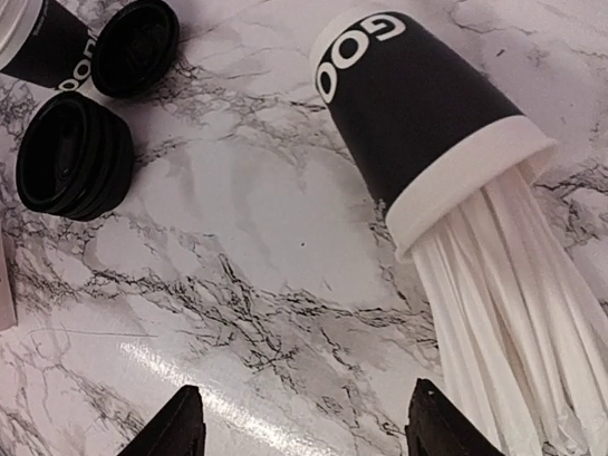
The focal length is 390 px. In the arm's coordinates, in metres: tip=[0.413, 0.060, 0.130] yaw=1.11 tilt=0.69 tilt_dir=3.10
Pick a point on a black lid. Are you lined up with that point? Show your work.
Black lid: at (136, 46)
Spot straight below the gripper: (372, 335)
Gap right in the picture ~ -0.187 m
Gap up in the picture ~ 0.226 m
Picture right, in the arm's axes = (cos(yaw), sin(yaw)) = (cos(1.11), sin(1.11)) = (0.445, 0.896)
Picture up, in the arm's axes = (-sin(yaw), cos(yaw)) = (-0.896, 0.445)
Move = gap right * picture right + gap up * picture up = -0.187 * (0.445, 0.896) + 0.226 * (-0.896, 0.445) = (-0.286, -0.067) m
New position = tip + move = (0.413, 0.060) + (-0.286, -0.067) = (0.127, -0.007) m
Length of the move = sqrt((-0.286)**2 + (-0.067)**2) = 0.294 m
Lined up (within 0.02 m)? 0.294 >= 0.02, so no
